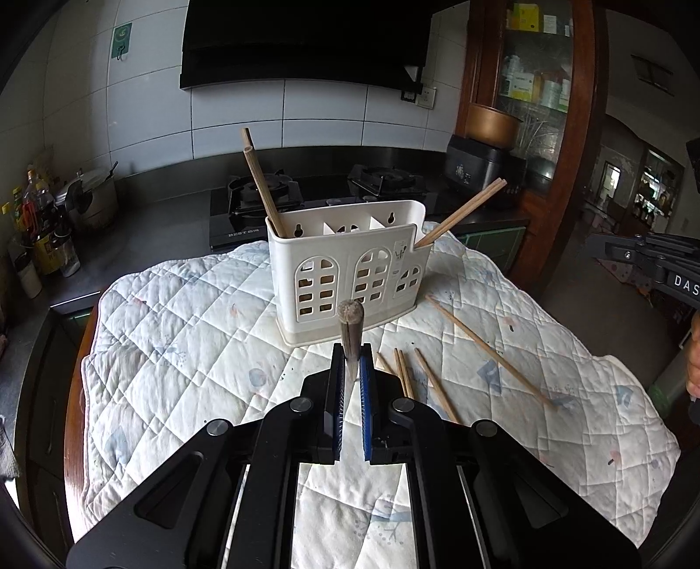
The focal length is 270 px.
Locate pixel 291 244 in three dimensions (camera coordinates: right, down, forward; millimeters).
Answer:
(-55, -34, 231)

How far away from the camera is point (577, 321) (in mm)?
1462

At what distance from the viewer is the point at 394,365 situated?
30.3 centimetres

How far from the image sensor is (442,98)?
1.011m

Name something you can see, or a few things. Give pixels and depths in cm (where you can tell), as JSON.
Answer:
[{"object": "cream utensil caddy", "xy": [350, 272], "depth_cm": 27.7}, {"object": "quilted cloth", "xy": [183, 342], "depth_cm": 29.2}, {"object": "long chopstick", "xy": [487, 349], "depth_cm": 33.1}, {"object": "dark chopstick", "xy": [350, 324]}]

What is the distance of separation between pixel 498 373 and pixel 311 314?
0.249 m

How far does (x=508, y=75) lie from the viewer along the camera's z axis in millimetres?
811

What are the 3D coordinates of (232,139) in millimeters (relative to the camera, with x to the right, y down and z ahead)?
(-426, -509, 785)

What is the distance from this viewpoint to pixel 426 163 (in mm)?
1172

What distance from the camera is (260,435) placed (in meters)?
0.065

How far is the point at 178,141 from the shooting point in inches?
27.09

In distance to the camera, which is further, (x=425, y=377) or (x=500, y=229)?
(x=500, y=229)

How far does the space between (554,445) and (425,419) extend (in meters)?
0.297

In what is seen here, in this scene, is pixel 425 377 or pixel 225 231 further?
pixel 225 231

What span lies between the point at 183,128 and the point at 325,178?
0.571 meters

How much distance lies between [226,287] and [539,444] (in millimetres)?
481

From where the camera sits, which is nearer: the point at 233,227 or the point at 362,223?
the point at 362,223

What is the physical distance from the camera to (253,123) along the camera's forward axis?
784 millimetres
